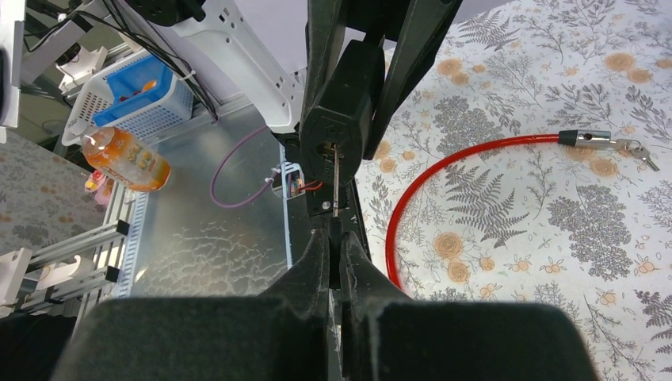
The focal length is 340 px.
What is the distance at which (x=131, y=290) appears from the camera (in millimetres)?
652

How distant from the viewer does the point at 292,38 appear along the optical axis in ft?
2.46

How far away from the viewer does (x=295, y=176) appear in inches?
25.60

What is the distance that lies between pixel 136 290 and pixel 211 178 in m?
0.26

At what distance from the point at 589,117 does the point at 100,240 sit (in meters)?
0.95

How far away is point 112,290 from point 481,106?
77.4 centimetres

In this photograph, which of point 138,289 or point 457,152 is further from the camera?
point 138,289

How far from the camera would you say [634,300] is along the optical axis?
38.8 cm

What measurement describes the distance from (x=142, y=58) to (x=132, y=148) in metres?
0.33

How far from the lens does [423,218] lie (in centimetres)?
52.4

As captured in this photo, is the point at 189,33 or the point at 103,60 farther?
the point at 103,60

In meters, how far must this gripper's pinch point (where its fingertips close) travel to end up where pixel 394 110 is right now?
0.07

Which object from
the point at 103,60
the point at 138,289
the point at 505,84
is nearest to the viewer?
the point at 505,84

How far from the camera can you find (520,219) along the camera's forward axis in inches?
18.69

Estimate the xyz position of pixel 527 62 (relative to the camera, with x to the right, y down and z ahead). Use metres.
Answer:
(0.333, -0.233, 0.600)

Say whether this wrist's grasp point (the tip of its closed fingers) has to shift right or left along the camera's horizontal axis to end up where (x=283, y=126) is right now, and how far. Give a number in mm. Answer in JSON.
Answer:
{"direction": "left", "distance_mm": 80}

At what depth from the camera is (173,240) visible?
2.224 ft

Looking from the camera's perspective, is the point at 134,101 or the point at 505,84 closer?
the point at 505,84

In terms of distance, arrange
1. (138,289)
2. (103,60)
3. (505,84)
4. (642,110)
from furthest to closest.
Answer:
(103,60), (138,289), (505,84), (642,110)

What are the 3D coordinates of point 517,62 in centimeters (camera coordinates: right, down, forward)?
(31.8, -23.6, 60.8)

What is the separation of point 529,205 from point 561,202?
40 millimetres

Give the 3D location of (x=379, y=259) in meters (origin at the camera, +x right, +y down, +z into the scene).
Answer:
(0.061, 0.097, 0.516)

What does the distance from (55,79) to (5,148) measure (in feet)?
2.06

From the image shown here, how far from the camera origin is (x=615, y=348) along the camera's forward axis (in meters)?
0.37

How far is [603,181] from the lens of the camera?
18.16 inches

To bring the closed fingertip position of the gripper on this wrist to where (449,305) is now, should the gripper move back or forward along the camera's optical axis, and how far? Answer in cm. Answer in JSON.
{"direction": "back", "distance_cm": 11.5}

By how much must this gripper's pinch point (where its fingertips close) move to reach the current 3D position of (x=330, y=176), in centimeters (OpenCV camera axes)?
(-0.3, -2.7, 2.1)
